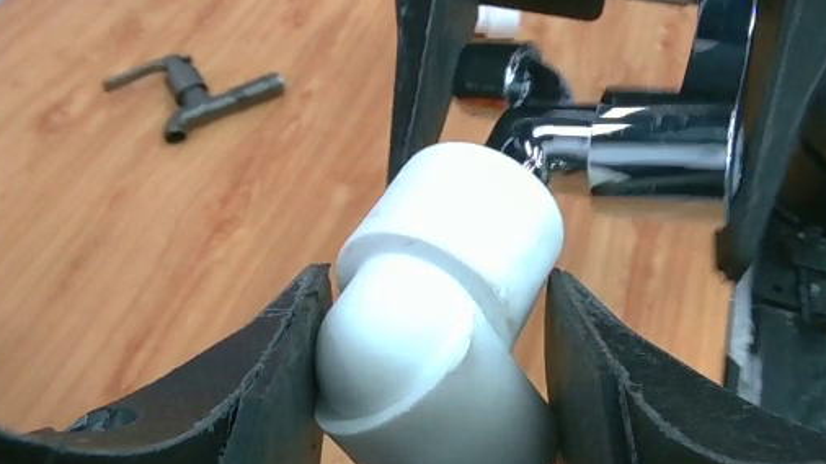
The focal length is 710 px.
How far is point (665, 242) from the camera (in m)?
0.525
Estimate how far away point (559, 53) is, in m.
0.656
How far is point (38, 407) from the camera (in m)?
0.430
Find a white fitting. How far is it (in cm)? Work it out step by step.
Pixel: (433, 409)
Edge pixels: (319, 337), (513, 344)
Apparent size = √((513 − 319)² + (344 − 337)²) = 194 px
Actual size ≈ 3.3 cm
Distance from the camera = focal length × actual size / apparent size = 710 × 3.3 / 194 = 12.1 cm
